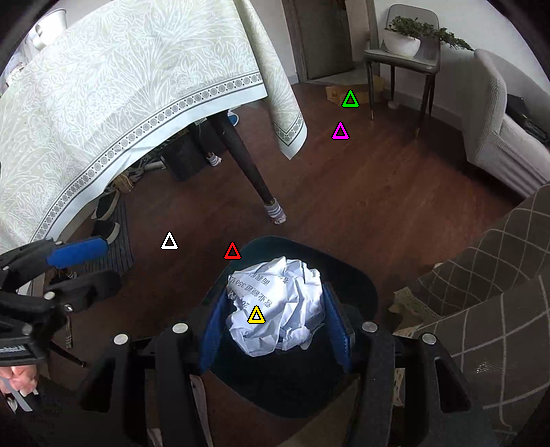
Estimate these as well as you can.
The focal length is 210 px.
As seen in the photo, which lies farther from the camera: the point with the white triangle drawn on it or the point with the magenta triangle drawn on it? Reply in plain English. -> Between the point with the white triangle drawn on it and the point with the magenta triangle drawn on it, the more distant from the lens is the point with the magenta triangle drawn on it.
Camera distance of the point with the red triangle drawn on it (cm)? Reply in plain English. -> Along the camera's viewing axis, the point with the red triangle drawn on it is 67.9 cm out.
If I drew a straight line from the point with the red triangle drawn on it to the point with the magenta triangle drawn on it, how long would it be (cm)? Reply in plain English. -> Measured point to point, the point with the red triangle drawn on it and the point with the magenta triangle drawn on it are 84.4 cm apart.
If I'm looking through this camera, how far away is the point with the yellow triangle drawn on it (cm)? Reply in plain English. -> From the viewpoint of this photo, the point with the yellow triangle drawn on it is 9.7 cm away.
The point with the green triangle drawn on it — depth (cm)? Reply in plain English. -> In this image, the depth of the point with the green triangle drawn on it is roughly 115.4 cm.
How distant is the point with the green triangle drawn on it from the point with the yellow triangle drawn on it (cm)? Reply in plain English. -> The distance from the point with the yellow triangle drawn on it to the point with the green triangle drawn on it is 150.7 cm.
